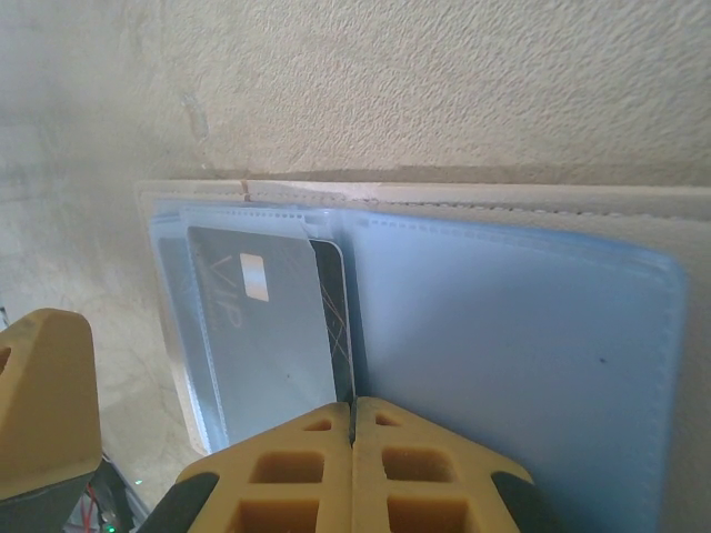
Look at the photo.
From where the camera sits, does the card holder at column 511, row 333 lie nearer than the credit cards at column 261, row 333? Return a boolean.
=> true
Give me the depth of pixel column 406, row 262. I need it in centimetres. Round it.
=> 8
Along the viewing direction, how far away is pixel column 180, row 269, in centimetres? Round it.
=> 13
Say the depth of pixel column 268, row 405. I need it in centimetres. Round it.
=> 12
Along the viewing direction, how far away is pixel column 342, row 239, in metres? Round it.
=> 0.09
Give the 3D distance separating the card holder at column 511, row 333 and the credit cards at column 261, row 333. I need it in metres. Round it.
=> 0.07
